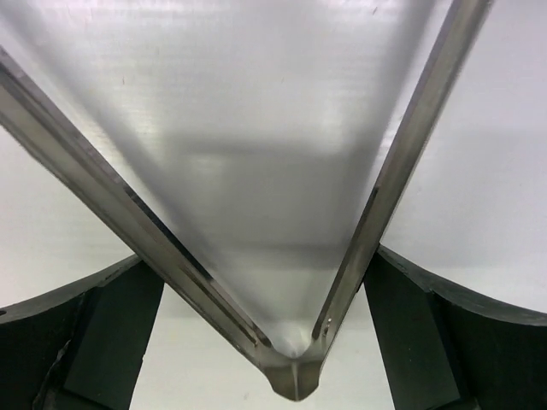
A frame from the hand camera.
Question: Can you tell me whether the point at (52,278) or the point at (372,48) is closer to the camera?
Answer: Looking at the point at (52,278) and the point at (372,48), the camera sits closer to the point at (372,48).

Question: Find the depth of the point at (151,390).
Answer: The scene depth at the point at (151,390) is 19.2 centimetres.

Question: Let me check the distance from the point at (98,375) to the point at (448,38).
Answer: The vector from the point at (98,375) to the point at (448,38) has a length of 14.5 centimetres.

